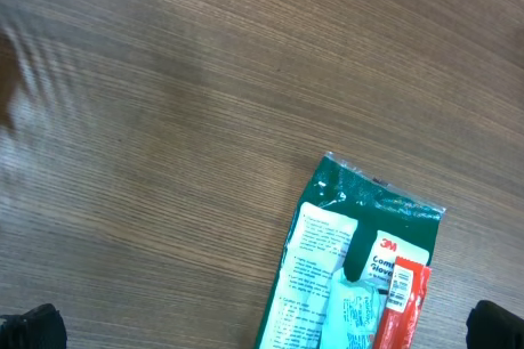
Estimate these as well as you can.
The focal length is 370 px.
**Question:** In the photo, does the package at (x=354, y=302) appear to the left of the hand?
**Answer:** no

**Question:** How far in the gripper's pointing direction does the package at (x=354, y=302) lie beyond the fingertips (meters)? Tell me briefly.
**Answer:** Looking down the gripper's axis, the fingertips are behind the package at (x=354, y=302) by 0.151m.

